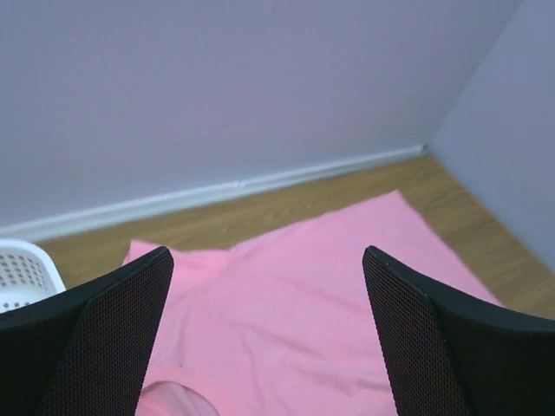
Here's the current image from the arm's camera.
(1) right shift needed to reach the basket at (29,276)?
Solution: No
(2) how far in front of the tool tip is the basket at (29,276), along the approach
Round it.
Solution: Roughly 13 centimetres.
